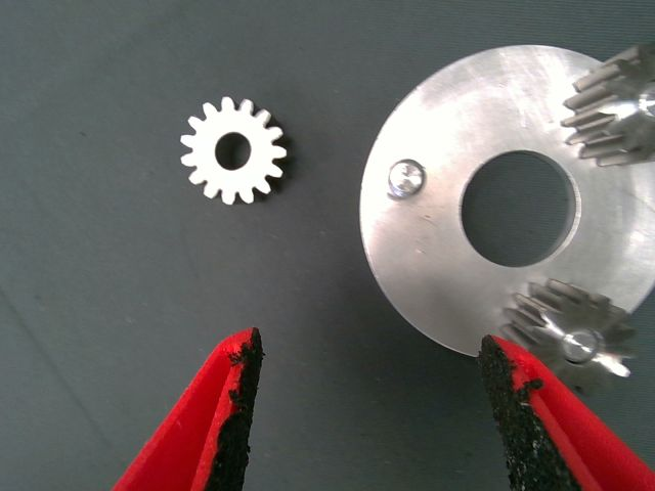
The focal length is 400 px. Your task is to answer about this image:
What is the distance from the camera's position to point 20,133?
179 mm

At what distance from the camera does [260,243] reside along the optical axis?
182 millimetres

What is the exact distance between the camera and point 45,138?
0.585 ft

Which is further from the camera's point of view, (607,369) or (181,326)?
(181,326)

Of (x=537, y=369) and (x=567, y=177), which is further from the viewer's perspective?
(x=567, y=177)

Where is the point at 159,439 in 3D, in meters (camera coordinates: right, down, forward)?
(-0.028, 0.031, 0.064)

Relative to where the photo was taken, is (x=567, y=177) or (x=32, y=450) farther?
(x=32, y=450)

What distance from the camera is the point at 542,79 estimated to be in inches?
6.47

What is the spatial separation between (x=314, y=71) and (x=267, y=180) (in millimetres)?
54

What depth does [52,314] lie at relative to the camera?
189mm

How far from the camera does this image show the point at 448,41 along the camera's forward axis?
168 millimetres

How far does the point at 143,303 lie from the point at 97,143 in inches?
2.98

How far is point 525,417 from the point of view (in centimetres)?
7.5

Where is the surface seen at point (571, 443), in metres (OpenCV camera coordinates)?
(0.040, 0.033, 0.067)

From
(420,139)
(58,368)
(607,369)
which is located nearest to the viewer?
(607,369)

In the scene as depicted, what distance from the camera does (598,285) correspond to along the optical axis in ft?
0.569

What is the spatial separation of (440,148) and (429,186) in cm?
1.7

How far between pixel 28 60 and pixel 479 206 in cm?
20.9

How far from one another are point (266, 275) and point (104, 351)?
0.088 m

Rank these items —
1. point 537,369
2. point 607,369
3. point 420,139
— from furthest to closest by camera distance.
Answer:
point 420,139 → point 607,369 → point 537,369

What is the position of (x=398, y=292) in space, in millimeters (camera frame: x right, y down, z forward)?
(29, 19, 178)

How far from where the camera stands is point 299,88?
0.173 metres

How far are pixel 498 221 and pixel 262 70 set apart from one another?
0.123 m
